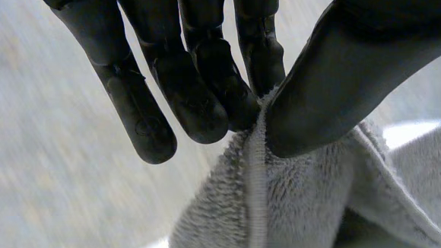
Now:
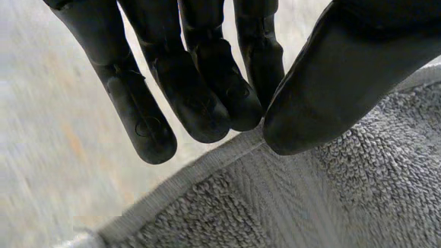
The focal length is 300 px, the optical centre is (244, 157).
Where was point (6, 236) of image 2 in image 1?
out of view
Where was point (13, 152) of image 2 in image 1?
out of view
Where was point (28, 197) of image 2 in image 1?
out of view
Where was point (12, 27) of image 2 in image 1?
out of view
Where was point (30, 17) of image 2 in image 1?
out of view
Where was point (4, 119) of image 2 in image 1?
out of view
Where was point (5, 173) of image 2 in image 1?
out of view
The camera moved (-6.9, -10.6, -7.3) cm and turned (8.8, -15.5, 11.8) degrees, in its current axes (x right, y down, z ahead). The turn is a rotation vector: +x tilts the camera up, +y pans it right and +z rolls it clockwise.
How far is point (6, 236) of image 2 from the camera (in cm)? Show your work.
Match in image 1: out of view, so can't triangulate
Estimated depth ≈ 58.6 cm
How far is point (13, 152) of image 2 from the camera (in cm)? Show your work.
Match in image 1: out of view, so can't triangulate
Estimated depth ≈ 61.2 cm
